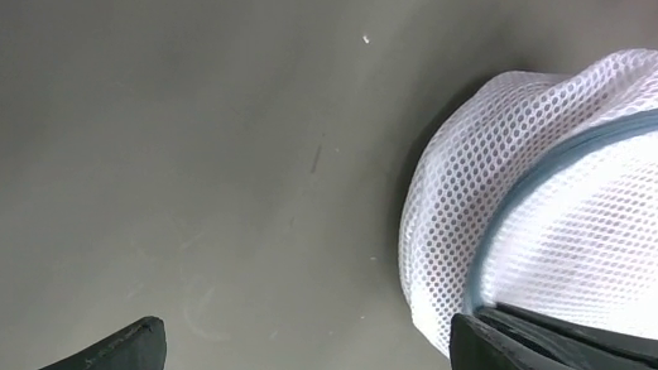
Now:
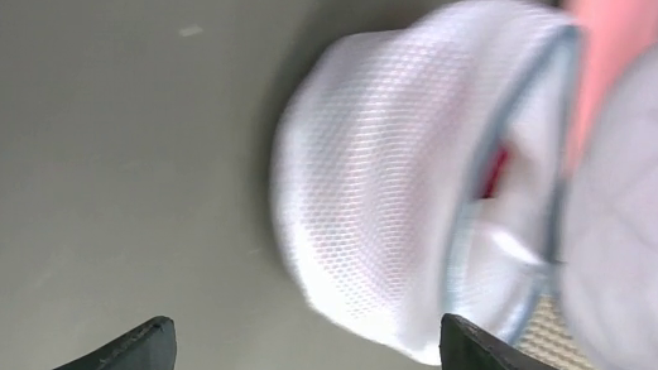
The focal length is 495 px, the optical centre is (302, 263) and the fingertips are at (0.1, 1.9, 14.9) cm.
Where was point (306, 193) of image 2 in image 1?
[429, 216]
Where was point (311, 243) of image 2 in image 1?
[424, 264]
